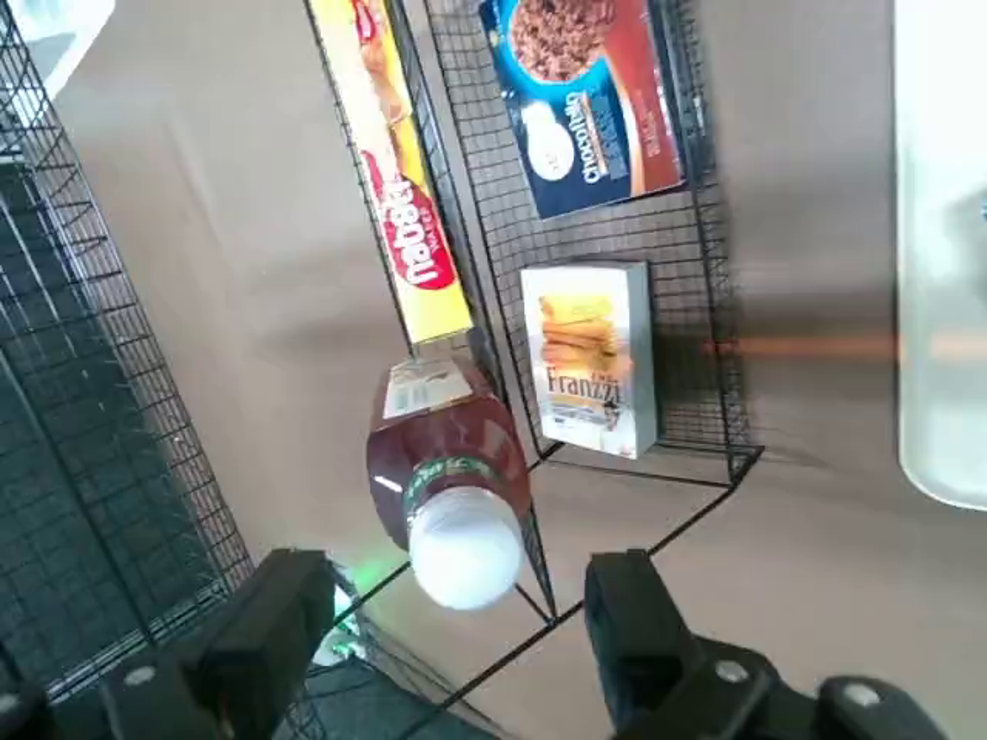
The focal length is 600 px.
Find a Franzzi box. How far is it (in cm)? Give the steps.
Position in the image: (586, 358)
Endpoints: (584, 262), (596, 451)
Size in pixels = sqrt((596 - 584)^2 + (451 - 262)^2) = 189 px
Real size ≈ 16.1 cm
Depth = focal length * real size / size in pixels = 600 * 16.1 / 189 = 51.1 cm
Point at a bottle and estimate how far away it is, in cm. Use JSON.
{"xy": [444, 460], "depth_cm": 25.3}
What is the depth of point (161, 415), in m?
1.452
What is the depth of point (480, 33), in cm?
48.1
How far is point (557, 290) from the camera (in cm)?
48.0
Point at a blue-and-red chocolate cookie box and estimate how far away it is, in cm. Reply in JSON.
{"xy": [597, 99], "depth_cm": 38.5}
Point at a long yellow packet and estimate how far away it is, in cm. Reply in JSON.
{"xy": [400, 173], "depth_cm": 31.0}
